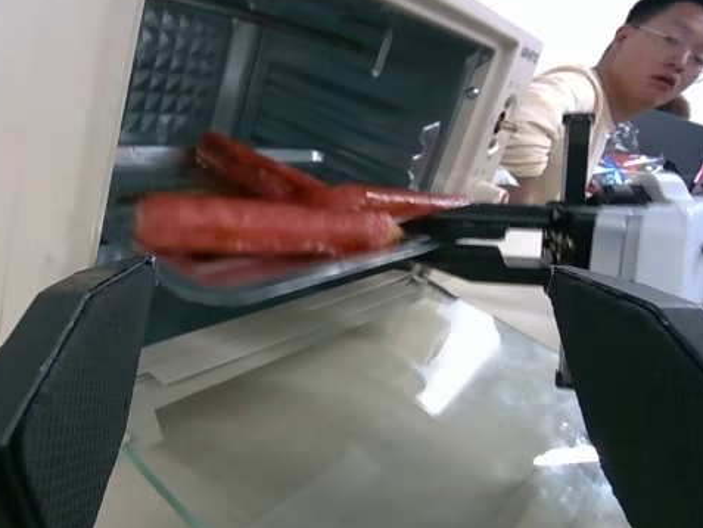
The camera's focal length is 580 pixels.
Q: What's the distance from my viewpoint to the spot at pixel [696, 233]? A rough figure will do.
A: 220 mm
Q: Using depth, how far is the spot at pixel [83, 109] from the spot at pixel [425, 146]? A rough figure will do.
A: 282 mm
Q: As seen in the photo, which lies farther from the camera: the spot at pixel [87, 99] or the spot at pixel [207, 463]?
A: the spot at pixel [207, 463]
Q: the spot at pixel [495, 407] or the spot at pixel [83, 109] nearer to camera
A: the spot at pixel [83, 109]
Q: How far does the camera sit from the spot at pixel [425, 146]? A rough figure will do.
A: 402 mm
